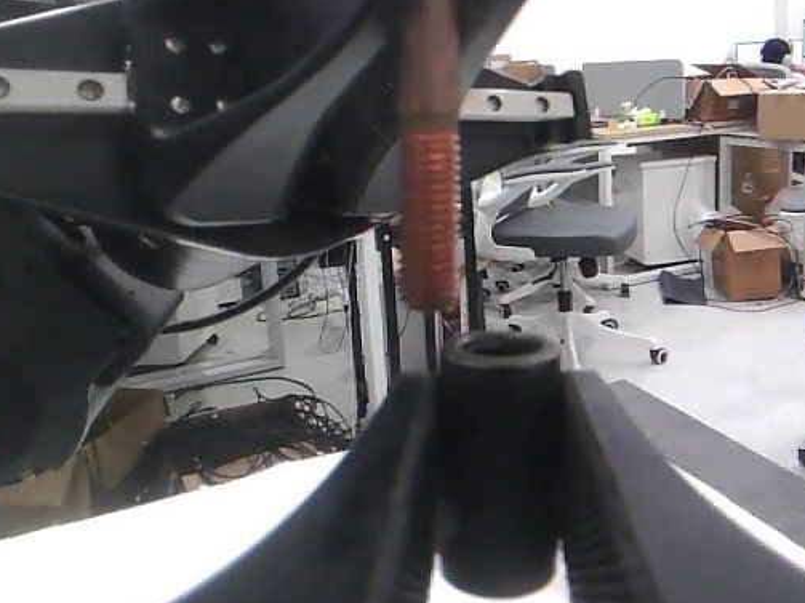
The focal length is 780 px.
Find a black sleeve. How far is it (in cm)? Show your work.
Pixel: (498, 482)
Opposite edges: (501, 331), (501, 597)
Size in pixels = 597 - 331 = 266 px
Actual size ≈ 3.4 cm
Distance from the camera = focal length * actual size / size in pixels = 780 * 3.4 / 266 = 10.0 cm
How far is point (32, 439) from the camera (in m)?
0.221
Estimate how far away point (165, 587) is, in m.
0.528
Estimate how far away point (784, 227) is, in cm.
347.1
